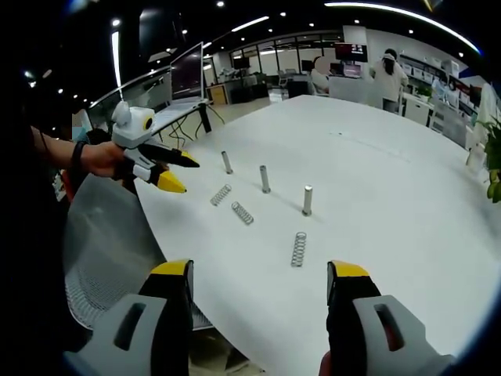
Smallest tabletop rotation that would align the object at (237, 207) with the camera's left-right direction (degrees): 56
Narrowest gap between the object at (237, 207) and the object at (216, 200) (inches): 1.3
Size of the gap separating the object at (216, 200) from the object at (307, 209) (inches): 6.4
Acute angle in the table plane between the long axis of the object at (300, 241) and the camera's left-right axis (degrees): 72
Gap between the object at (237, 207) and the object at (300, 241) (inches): 3.1
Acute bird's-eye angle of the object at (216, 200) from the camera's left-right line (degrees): 53
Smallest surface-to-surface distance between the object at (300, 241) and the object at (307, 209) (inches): 1.4
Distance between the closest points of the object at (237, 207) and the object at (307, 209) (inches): 3.4
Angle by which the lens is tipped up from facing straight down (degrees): 51
